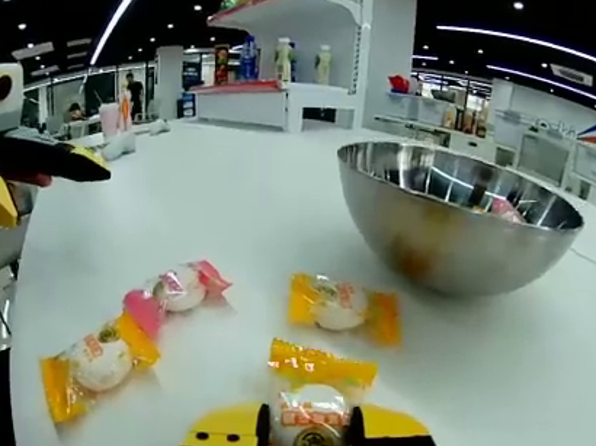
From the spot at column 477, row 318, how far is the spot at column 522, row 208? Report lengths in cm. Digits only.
11.2
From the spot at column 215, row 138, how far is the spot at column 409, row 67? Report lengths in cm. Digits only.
312.6
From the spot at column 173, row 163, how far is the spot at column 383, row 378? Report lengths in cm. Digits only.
55.7
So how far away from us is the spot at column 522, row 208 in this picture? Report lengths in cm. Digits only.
21.7
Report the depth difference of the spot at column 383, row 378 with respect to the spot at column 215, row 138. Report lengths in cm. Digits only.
-70.0
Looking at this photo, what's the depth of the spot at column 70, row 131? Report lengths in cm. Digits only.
462.1
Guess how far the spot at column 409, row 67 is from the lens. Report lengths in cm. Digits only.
307.9
